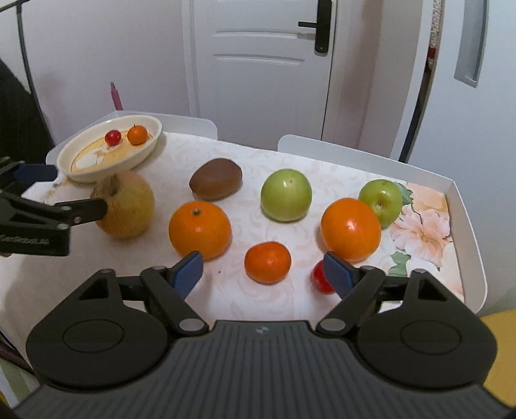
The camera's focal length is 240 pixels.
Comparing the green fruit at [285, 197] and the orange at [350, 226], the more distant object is the green fruit.
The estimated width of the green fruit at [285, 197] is five centimetres.
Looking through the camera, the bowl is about thirty-nine centimetres away.
